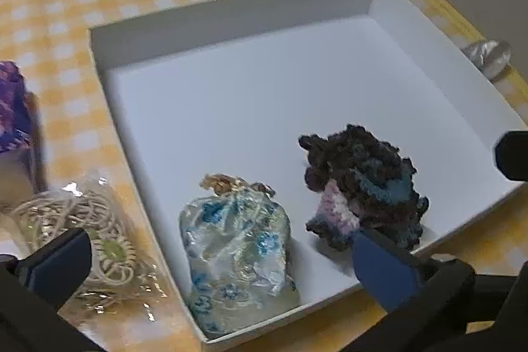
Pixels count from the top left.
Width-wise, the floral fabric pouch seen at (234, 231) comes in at 56 mm.
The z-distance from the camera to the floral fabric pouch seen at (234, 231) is 256 mm.
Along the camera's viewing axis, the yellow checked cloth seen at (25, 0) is 456 mm out.
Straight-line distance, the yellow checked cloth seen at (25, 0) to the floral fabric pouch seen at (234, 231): 366 mm.
